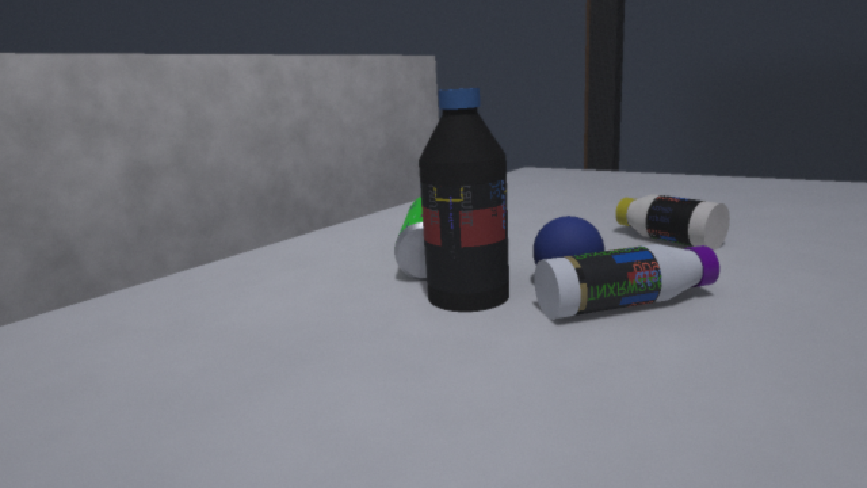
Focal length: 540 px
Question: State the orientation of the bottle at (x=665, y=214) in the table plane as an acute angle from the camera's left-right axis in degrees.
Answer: 55

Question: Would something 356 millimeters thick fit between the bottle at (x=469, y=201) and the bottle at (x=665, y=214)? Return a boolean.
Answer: false

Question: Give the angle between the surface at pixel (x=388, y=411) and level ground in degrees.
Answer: 0

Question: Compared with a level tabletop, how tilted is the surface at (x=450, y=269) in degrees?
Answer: 90

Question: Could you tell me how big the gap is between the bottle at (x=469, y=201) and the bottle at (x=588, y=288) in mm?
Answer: 23

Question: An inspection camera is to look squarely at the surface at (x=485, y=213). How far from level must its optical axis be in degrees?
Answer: 0

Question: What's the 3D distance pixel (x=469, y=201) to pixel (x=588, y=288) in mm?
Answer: 100

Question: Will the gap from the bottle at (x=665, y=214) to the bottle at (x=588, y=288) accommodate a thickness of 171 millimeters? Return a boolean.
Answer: false

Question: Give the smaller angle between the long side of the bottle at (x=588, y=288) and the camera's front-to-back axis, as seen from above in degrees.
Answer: 78

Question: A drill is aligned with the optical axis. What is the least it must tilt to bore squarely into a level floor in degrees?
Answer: 74

